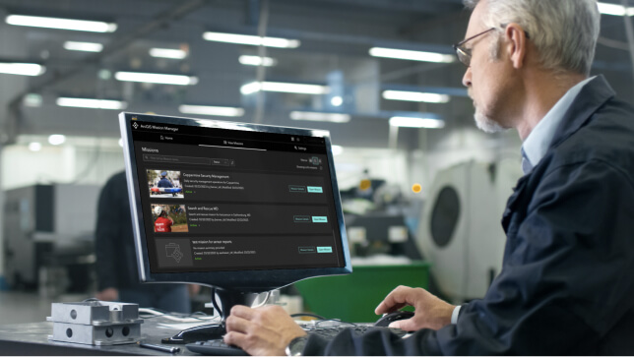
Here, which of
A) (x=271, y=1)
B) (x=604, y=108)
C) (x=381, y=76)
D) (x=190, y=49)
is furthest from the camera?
(x=271, y=1)

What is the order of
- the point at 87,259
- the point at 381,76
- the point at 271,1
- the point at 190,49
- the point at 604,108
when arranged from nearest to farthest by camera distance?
the point at 604,108 → the point at 87,259 → the point at 190,49 → the point at 381,76 → the point at 271,1

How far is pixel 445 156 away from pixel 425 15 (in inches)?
136

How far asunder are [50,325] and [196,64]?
5827mm

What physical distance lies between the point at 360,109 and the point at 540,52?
22.4 ft

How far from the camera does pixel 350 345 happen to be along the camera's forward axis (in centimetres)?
105

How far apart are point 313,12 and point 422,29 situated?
81.4 inches

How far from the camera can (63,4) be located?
6.86m

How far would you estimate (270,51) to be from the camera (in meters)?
7.66

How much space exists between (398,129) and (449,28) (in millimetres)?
3428

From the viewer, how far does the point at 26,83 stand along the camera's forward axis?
630 centimetres

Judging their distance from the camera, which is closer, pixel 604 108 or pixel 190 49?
pixel 604 108

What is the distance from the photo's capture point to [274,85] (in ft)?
24.5

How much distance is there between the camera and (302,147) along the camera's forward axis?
5.06 feet

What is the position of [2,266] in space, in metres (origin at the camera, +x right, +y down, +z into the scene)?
(-2.82, 0.79, 6.04)

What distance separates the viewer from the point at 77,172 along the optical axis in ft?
20.2

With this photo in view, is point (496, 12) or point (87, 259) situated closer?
point (496, 12)

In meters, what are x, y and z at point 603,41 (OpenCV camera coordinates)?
(1.95, -0.93, 4.57)

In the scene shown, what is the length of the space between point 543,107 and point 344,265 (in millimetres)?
559

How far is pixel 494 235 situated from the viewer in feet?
20.8

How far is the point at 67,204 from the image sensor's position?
608cm

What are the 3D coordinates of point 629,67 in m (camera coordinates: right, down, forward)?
(2.10, -0.75, 4.52)
